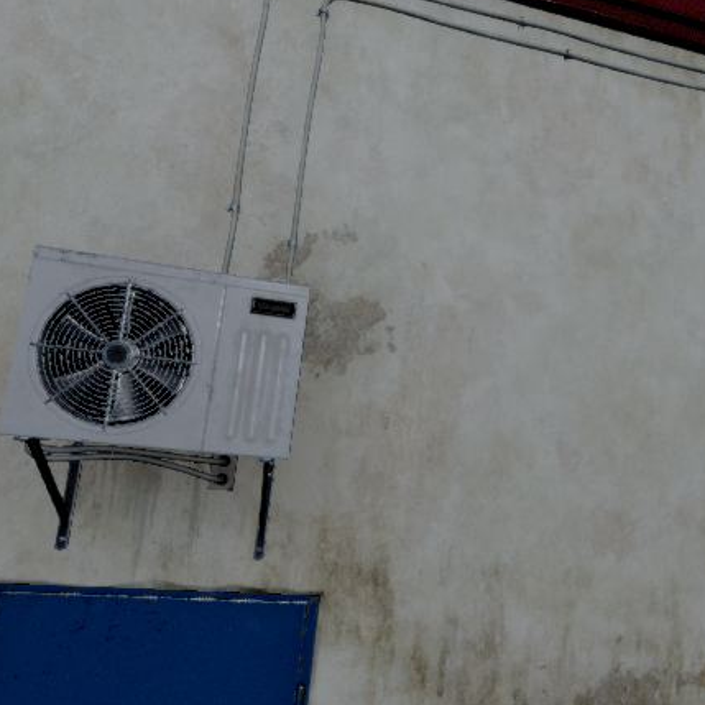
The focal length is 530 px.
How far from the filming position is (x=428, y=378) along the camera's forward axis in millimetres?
2099

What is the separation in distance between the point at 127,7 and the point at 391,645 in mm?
2646

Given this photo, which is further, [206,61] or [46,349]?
[206,61]

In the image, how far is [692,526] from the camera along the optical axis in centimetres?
212

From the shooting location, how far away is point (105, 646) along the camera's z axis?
6.34 feet

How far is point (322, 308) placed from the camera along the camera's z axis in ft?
6.89

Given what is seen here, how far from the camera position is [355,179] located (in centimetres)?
218

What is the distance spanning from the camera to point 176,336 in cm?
171

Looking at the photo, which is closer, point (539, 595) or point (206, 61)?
point (539, 595)

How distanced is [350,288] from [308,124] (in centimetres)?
68

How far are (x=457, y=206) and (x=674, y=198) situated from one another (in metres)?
1.07

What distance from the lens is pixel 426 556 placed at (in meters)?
2.00

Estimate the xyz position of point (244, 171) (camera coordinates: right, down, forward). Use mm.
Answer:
(-410, -704, 2143)

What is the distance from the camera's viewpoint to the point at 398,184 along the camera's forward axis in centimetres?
220

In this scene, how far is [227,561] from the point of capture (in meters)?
1.94

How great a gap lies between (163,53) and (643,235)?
215 centimetres

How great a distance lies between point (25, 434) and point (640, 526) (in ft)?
7.36

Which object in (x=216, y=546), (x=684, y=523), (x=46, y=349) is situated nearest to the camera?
(x=46, y=349)

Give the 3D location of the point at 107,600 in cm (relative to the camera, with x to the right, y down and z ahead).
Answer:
(-86, 89, 195)

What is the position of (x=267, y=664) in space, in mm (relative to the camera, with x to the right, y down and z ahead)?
(-308, 1163, 1968)

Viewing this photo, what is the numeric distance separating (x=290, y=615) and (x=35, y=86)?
7.14 ft

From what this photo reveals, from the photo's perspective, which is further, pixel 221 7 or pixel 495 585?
pixel 221 7

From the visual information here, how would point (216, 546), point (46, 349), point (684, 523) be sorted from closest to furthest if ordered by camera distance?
1. point (46, 349)
2. point (216, 546)
3. point (684, 523)
